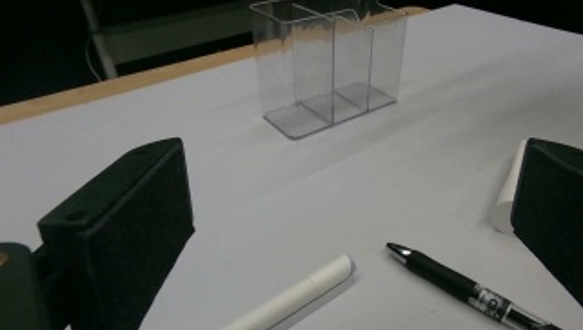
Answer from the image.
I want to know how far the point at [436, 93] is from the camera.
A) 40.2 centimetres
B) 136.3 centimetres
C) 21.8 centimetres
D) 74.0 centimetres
A
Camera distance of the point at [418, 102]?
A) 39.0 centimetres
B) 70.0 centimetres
A
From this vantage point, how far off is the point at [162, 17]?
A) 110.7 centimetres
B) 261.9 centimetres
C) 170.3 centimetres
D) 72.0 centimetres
C
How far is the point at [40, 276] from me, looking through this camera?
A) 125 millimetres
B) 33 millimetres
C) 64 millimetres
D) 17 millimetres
C
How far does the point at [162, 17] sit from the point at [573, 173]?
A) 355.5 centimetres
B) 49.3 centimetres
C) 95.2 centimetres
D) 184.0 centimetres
D
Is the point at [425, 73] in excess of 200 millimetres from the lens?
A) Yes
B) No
A
